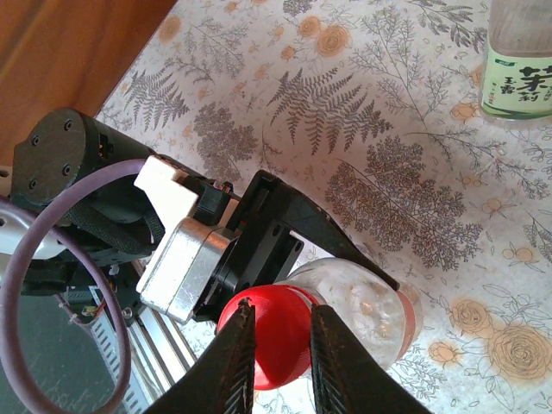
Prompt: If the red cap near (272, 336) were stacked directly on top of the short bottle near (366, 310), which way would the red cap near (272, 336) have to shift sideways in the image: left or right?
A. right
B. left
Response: A. right

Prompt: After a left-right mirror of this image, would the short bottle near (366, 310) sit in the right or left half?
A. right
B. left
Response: B. left

